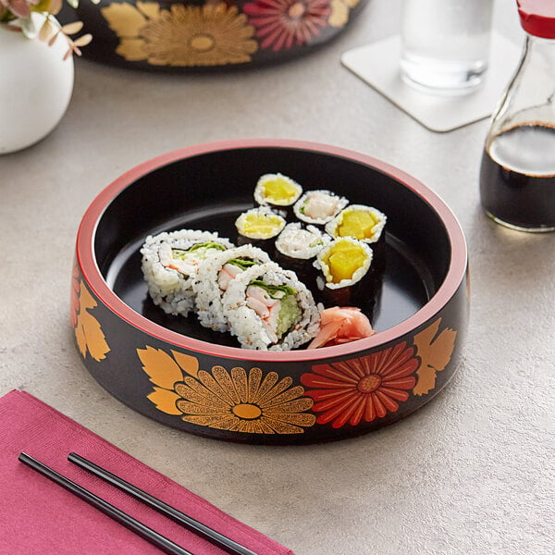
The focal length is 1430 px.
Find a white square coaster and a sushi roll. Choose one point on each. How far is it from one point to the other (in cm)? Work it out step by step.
White square coaster: at (430, 104), depth ≈ 94.5 cm
Sushi roll: at (270, 309), depth ≈ 68.9 cm
Gap in the image plane ≈ 16.7 cm
Depth gap = 94.5 - 68.9 = 25.6 cm
Distance = sqrt(gap in the image plane^2 + depth gap^2) = sqrt(16.7^2 + 25.6^2) = 30.6 cm
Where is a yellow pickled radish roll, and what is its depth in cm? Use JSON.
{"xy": [358, 223], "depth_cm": 73.8}
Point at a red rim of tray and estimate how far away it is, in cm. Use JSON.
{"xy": [268, 355], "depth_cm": 64.4}
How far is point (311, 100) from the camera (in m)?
0.96
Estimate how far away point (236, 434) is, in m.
0.67
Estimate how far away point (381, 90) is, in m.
0.96
